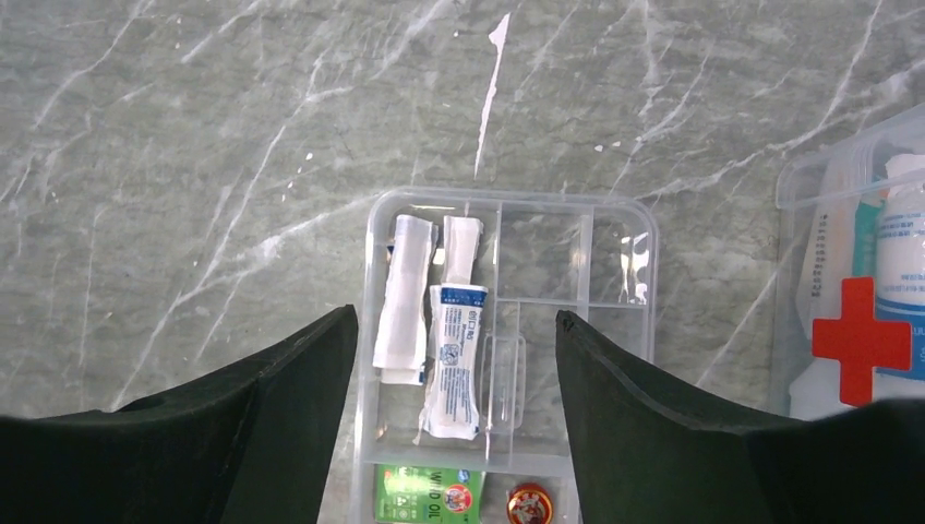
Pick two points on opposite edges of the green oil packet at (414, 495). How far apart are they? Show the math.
Real span ≈ 5.7 cm
Edges: (375, 493), (481, 499)
Apparent span = sqrt((481 - 375)^2 + (499 - 493)^2) = 106 px
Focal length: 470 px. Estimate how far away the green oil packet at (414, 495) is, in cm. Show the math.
Depth = focal length * real span / apparent span = 470 * 5.7 / 106 = 25.3 cm
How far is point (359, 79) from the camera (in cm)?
28.7
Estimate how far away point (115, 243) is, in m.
0.289
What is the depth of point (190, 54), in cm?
29.3
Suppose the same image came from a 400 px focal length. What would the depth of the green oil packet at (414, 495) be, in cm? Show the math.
Depth = focal length * real span / apparent span = 400 * 5.7 / 106 = 21.5 cm
